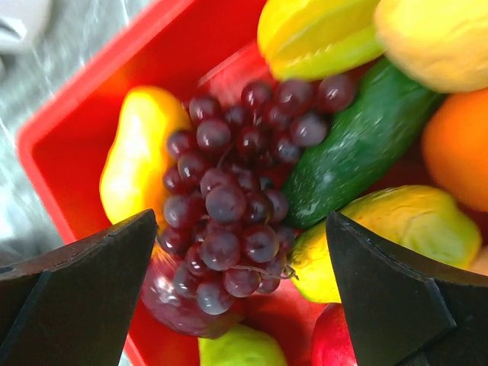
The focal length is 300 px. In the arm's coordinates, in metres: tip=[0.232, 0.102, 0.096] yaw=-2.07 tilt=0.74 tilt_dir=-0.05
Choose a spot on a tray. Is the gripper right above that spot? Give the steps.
Tray: pixel (99, 83)
Where the gripper would land: (243, 215)
Offset right in the image ≈ -0.095 m
Offset up in the image ≈ 0.069 m
Image right, in the arm's axes = (cos(yaw), sin(yaw)) = (cos(-2.07), sin(-2.07)) = (-0.479, -0.878)
Image up, in the arm's axes = (-sin(yaw), cos(yaw)) = (0.878, -0.479)
Move = offset right * image right + offset up * image up = -0.095 * (-0.479, -0.878) + 0.069 * (0.878, -0.479) = (0.106, 0.050) m
Target = tip + move = (0.232, 0.102) + (0.106, 0.050) = (0.338, 0.152) m
Length of the move = sqrt(0.106^2 + 0.050^2) = 0.117 m
Lined up (within 0.02 m)? 0.117 >= 0.02, so no
